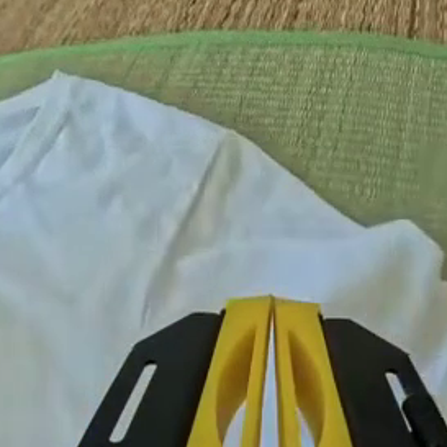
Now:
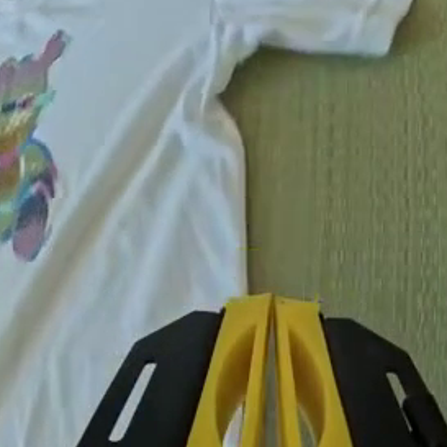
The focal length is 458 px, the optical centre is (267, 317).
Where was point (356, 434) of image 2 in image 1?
on the gripper
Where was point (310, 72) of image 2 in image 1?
out of view
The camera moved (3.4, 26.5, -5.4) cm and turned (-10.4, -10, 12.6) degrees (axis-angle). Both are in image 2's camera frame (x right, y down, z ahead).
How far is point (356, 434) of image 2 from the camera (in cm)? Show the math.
Match in image 1: it moves with the camera, so can't triangulate
Depth: about 8.1 cm
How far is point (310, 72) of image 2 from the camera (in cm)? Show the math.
Match in image 1: out of view, so can't triangulate
Depth: about 25.8 cm
